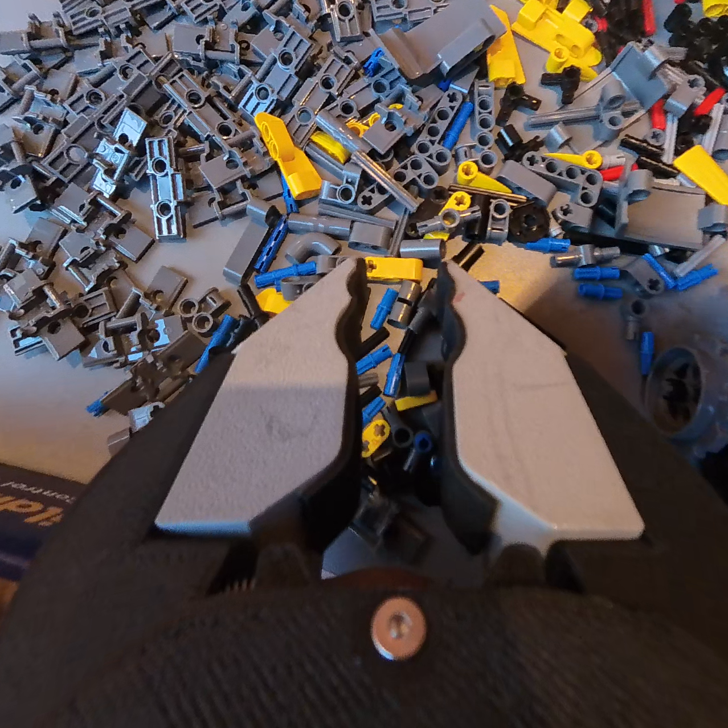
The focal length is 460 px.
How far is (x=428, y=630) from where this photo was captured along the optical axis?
54 millimetres

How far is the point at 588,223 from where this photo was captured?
0.530 feet

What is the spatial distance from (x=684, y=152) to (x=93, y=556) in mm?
218

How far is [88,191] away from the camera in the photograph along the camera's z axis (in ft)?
0.61

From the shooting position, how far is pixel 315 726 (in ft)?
0.16

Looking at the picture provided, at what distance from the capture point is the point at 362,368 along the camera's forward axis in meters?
0.17

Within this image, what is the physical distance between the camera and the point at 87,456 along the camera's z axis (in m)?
0.18

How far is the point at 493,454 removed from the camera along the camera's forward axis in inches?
2.93

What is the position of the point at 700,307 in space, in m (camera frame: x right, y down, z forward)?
(0.131, -0.023, 0.164)

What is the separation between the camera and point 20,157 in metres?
0.17

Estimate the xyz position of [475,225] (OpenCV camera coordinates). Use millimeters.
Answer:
(44, -54, 166)

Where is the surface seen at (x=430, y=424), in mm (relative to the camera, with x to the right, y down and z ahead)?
(26, 20, 165)

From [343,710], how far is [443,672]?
0.40 inches

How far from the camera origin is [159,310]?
7.02 inches
